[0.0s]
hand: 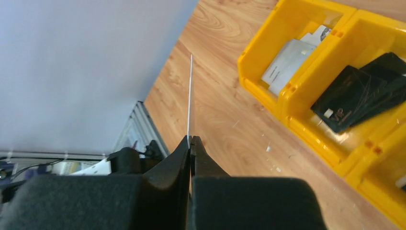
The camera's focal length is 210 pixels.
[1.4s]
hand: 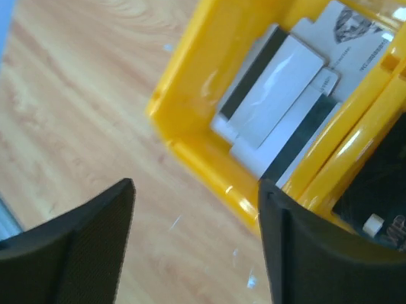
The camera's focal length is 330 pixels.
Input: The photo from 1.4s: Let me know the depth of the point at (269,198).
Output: About 12.6 centimetres.
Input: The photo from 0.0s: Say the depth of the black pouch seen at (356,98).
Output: About 29.4 centimetres.
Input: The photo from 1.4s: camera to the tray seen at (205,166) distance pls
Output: About 25.5 centimetres.
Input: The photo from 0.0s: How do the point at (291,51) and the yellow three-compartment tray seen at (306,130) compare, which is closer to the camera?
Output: The yellow three-compartment tray seen at (306,130).
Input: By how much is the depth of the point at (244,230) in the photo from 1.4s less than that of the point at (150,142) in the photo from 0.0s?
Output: 37.7 centimetres.
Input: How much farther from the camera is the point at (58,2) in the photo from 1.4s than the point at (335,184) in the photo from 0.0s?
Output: 10.6 centimetres.
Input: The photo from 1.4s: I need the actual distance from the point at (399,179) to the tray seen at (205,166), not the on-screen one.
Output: About 13.3 centimetres.
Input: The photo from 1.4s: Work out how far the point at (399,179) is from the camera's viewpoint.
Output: About 20.8 centimetres.
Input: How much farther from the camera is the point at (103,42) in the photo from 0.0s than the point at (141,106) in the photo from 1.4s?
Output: 27.9 centimetres.
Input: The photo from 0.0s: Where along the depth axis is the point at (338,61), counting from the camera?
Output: About 29.5 centimetres.
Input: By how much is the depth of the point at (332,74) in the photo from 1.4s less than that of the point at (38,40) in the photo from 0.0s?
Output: 31.7 centimetres.
